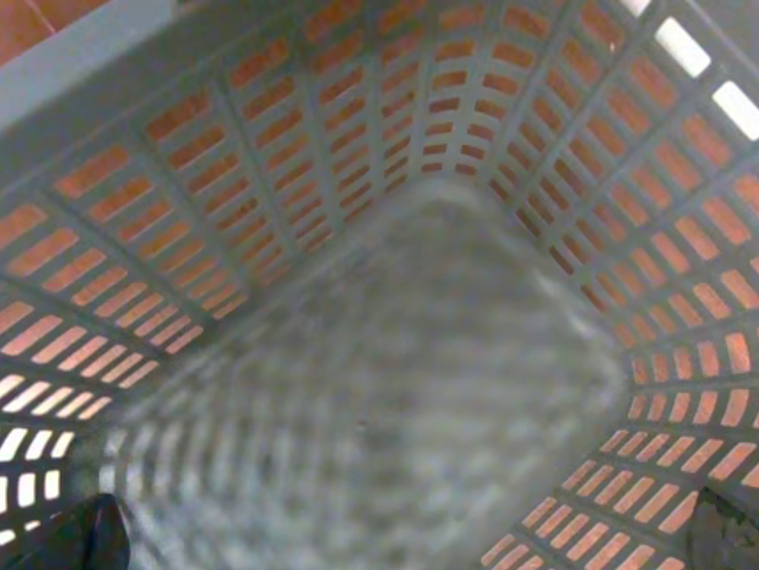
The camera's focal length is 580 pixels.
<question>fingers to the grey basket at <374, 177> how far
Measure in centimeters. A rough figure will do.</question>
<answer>~31 centimeters</answer>
